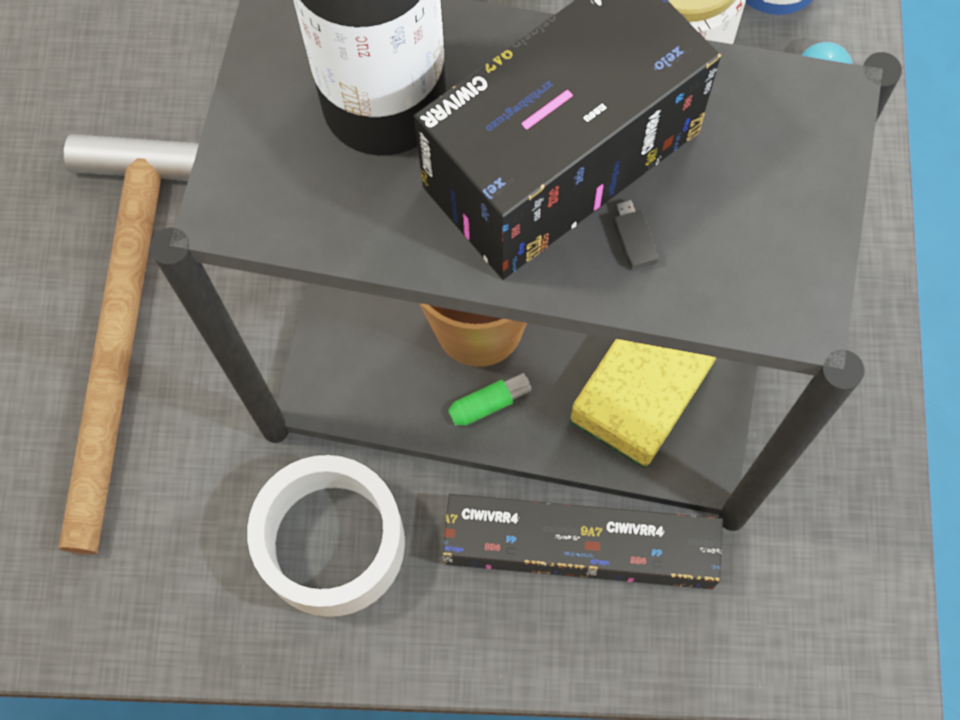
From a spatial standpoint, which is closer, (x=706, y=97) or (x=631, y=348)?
(x=706, y=97)

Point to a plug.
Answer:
[488, 400]

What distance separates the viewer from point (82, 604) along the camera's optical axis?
3.107 ft

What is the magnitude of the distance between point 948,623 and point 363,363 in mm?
913

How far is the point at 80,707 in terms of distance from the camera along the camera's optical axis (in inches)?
62.53

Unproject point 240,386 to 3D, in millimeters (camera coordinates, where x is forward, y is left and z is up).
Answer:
(852, 141, -16)

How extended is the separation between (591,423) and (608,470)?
0.040 metres

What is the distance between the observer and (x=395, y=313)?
0.989 meters

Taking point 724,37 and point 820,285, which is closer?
point 820,285

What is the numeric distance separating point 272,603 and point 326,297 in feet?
0.690

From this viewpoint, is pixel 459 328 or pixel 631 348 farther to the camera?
pixel 631 348

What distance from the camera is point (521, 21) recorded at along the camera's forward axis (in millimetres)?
702

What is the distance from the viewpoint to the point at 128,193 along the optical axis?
3.314 feet

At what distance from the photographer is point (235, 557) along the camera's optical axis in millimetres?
955

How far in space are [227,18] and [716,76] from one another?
507 millimetres

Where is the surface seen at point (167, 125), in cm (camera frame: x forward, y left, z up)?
(105.3, 22.8, 17.1)

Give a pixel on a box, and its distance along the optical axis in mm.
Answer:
(563, 123), 603 mm

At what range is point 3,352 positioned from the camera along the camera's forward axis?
1.001 meters

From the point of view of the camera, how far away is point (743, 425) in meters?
0.961
